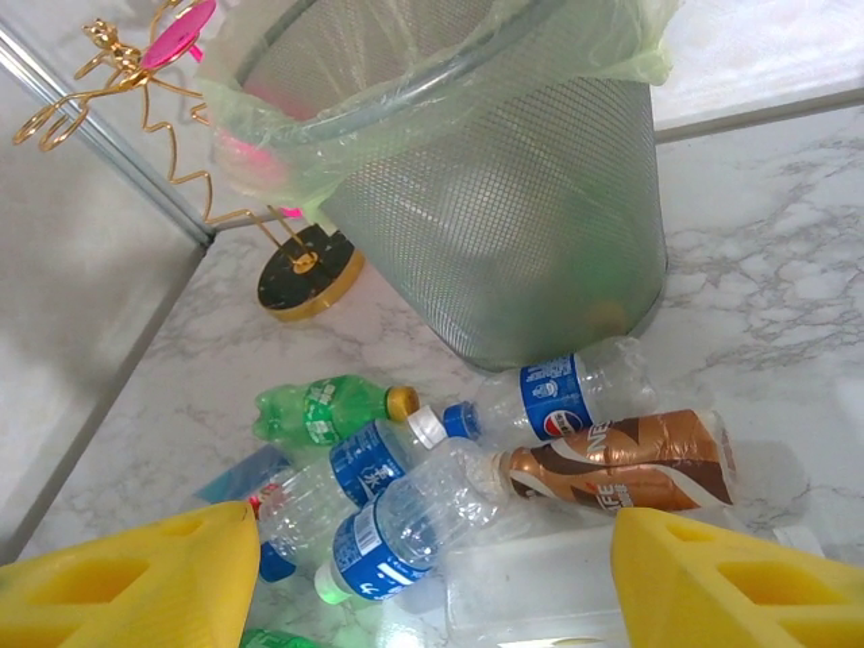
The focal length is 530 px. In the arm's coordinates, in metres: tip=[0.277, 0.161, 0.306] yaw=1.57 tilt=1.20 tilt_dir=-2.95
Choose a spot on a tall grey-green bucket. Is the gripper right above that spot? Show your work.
Tall grey-green bucket: at (540, 230)
Where the gripper would land: below the image
Error right in the image ~ 0.010 m
Error up in the image ~ 0.211 m
Image right, in the arm's axes = (cos(yaw), sin(yaw)) = (cos(1.57), sin(1.57)) = (0.001, 1.000)
Image up, in the arm's axes = (-sin(yaw), cos(yaw)) = (-1.000, 0.001)
Move = error right * image right + error up * image up = 0.010 * (0.001, 1.000) + 0.211 * (-1.000, 0.001) = (-0.211, 0.010) m
Goal = tip + move = (0.277, 0.161) + (-0.211, 0.010) = (0.066, 0.171) m
Distance to move = sqrt((-0.211)**2 + 0.010**2) = 0.211 m
Lined up (within 0.02 m)? 0.211 >= 0.02, so no
